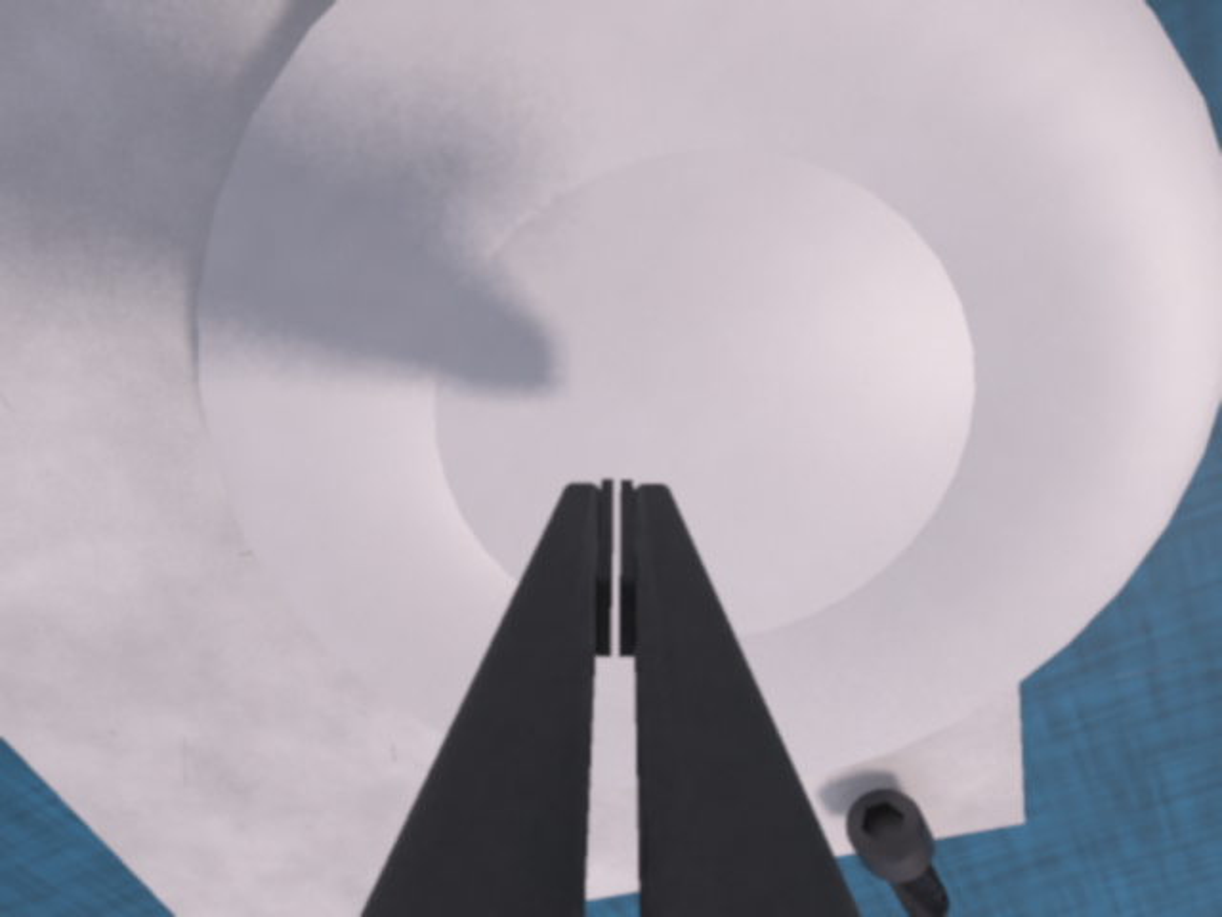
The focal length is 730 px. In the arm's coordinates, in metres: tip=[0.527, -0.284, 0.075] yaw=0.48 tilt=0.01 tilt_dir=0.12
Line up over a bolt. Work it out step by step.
Bolt: pixel (898, 849)
Where the gripper would land: (615, 418)
Error right in the picture ≈ 0.088 m
Error up in the picture ≈ -0.135 m
Picture right, in the arm's axes = (cos(yaw), sin(yaw)) = (cos(0.48), sin(0.48)) = (0.887, 0.462)
Picture up, in the arm's axes = (-sin(yaw), cos(yaw)) = (-0.462, 0.887)
Move = error right × picture right + error up × picture up = 0.088 × (0.887, 0.462) + (-0.135) × (-0.462, 0.887) = (0.140, -0.079) m
Goal = tip + move = (0.527, -0.284) + (0.140, -0.079) = (0.667, -0.363) m
Length of the move = √(0.140² + (-0.079)²) = 0.161 m
Already lined up (within 0.02 m)? 0.161 ≥ 0.02, so no
